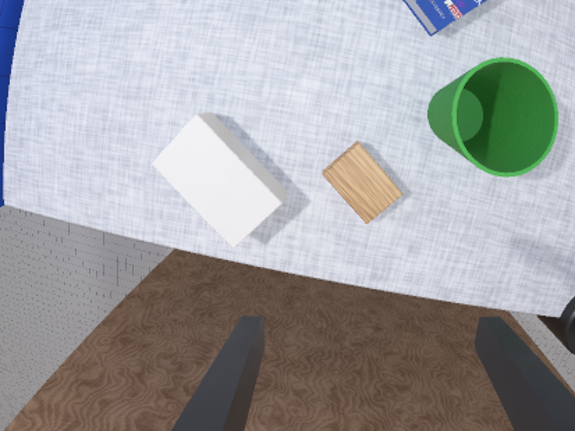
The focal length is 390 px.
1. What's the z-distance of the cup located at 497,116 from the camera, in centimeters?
I'd say 30 centimeters.
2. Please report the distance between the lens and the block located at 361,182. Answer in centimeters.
Depth: 33 centimeters.
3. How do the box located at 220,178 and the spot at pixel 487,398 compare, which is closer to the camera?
The box located at 220,178 sits closer.
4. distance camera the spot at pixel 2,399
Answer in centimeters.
Roughly 167 centimeters.
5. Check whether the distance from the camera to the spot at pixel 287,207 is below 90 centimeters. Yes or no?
Yes
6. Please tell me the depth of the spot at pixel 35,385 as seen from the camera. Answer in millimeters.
Roughly 1588 millimeters.
